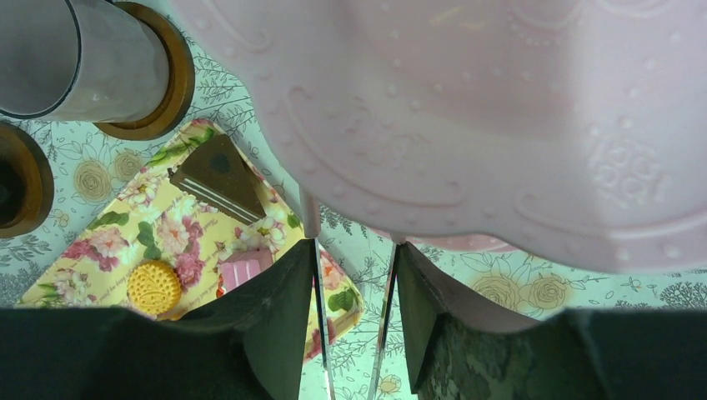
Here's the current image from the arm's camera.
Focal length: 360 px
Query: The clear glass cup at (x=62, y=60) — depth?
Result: 27.0 cm
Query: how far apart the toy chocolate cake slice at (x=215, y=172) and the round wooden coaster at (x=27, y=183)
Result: 20.3 cm
